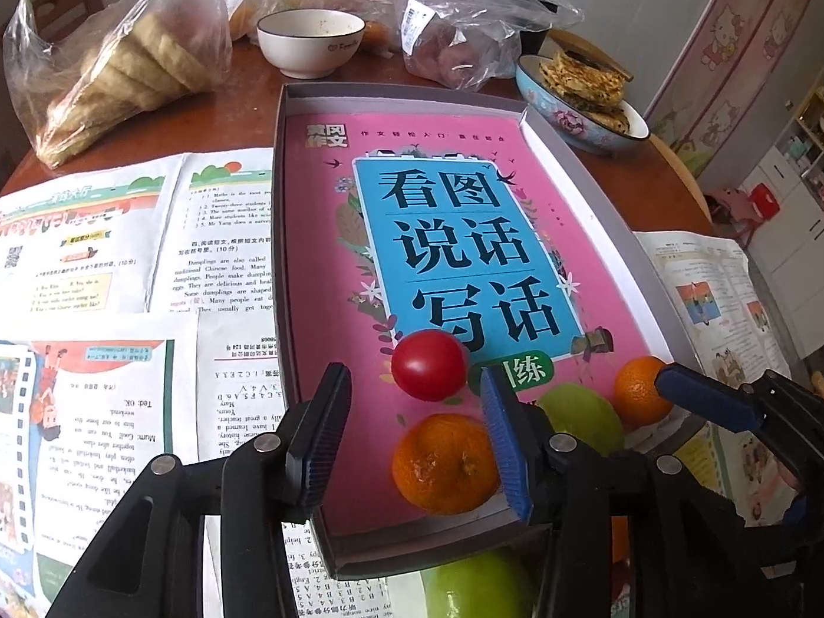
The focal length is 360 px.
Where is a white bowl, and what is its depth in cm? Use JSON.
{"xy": [310, 41], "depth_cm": 27.1}
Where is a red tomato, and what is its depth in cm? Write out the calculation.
Position in the image: (428, 365)
Edge pixels: (390, 362), (469, 368)
Size in the image = √((469 − 390)² + (368 − 362)²) = 79 px
Real size ≈ 3.3 cm
Depth = focal length × real size ÷ size in the image = 360 × 3.3 ÷ 79 = 15.0 cm
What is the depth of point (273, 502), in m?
0.06
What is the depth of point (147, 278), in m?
0.17
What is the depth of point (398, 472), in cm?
11.8
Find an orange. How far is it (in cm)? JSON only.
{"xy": [444, 462], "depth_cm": 11.3}
